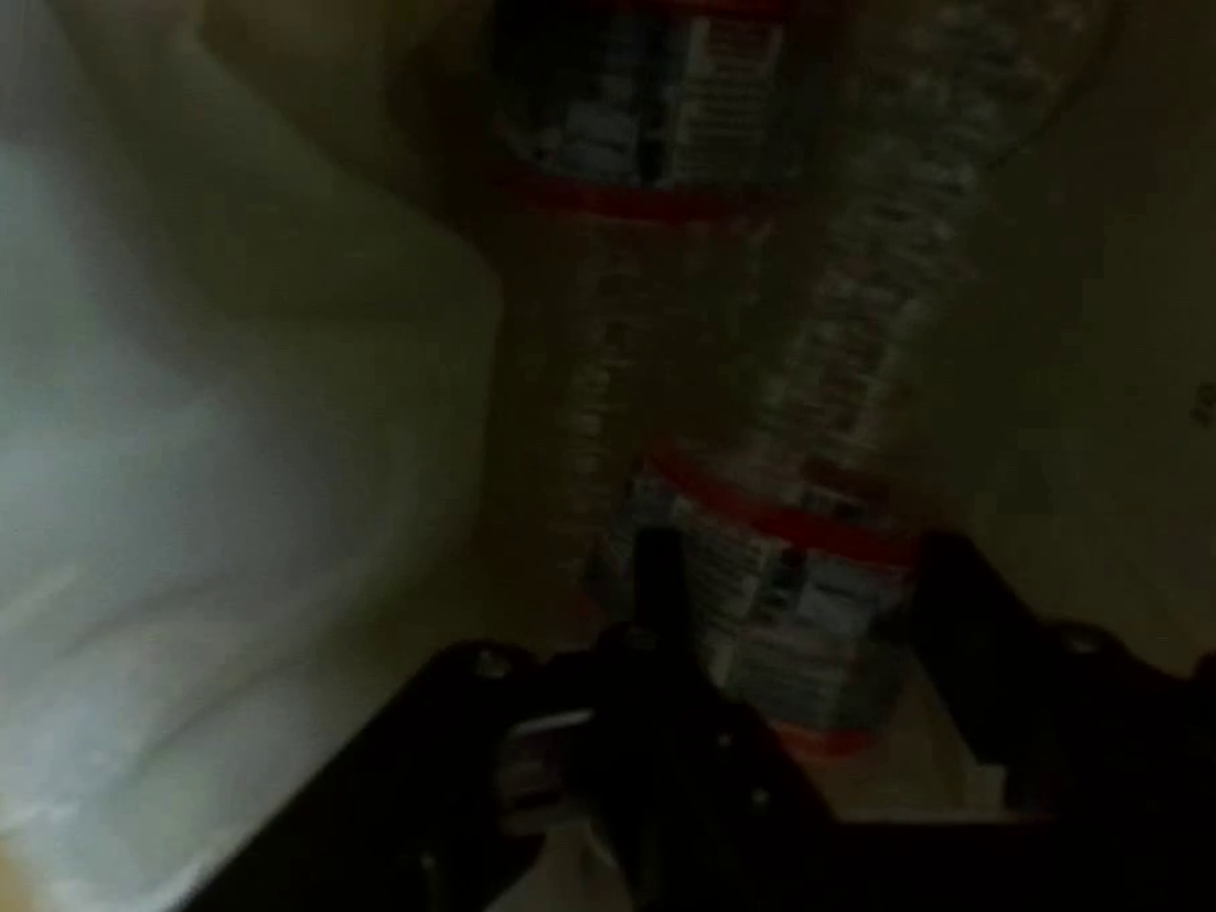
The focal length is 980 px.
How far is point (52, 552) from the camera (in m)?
0.10
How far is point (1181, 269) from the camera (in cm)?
16.6
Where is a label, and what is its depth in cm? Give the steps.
Position in the image: (638, 78)
Edge pixels: (498, 109), (777, 109)
Size in the image = 777 - 498 = 279 px
True size ≈ 4.3 cm
Distance = focal length · true size / size in the image = 980 · 4.3 / 279 = 15.1 cm
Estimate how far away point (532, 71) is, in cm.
15.1
